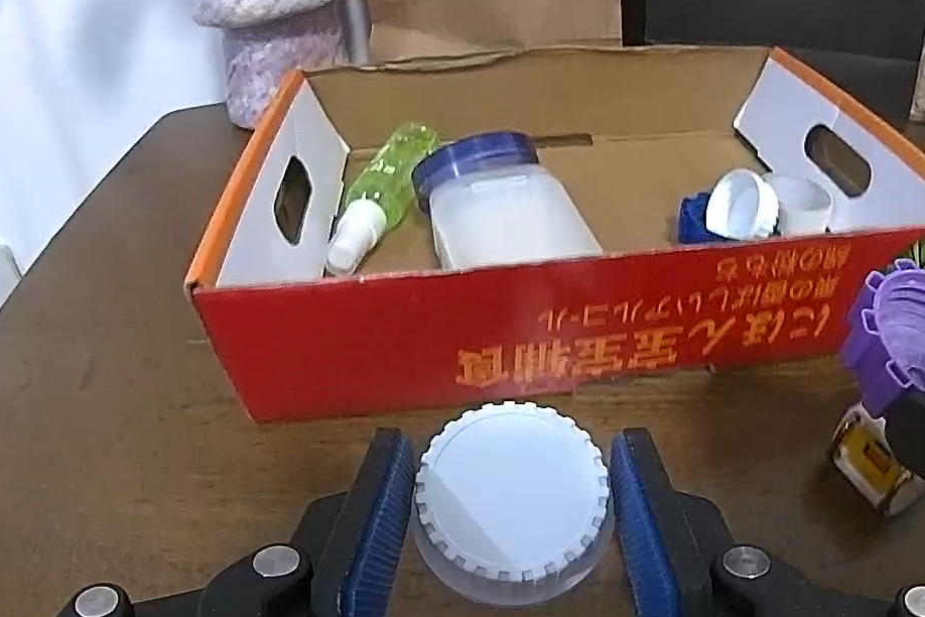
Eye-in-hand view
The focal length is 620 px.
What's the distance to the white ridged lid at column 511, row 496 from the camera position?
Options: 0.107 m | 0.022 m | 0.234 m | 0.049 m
0.107 m
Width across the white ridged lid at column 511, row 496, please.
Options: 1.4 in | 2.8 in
1.4 in
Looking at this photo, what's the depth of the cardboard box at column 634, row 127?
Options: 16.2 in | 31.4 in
16.2 in
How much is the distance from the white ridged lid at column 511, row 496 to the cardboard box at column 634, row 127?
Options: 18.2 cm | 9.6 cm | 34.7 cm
34.7 cm
